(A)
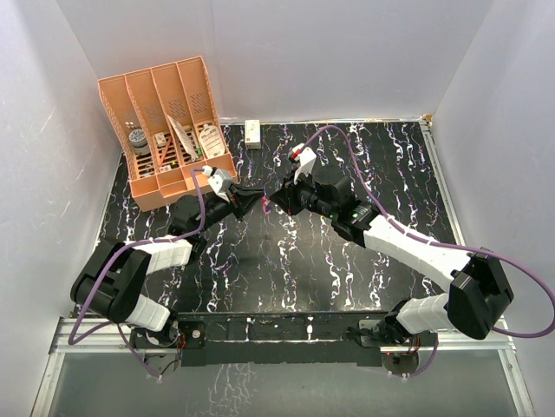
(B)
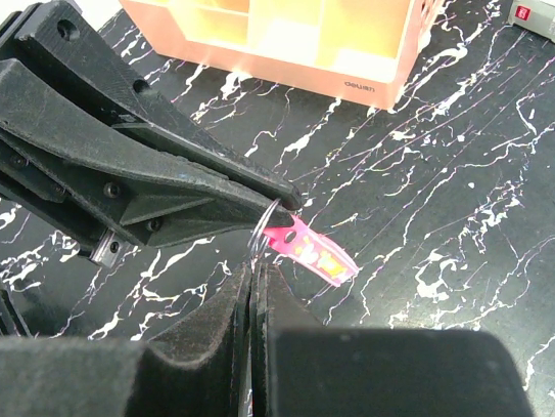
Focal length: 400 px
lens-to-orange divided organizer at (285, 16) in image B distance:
452 millimeters.
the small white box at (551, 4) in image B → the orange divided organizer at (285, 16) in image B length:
254 millimeters.
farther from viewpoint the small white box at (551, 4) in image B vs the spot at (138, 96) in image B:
The small white box at (551, 4) in image B.
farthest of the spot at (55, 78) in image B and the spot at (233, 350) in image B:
The spot at (55, 78) in image B.
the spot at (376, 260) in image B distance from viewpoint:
352 millimeters.
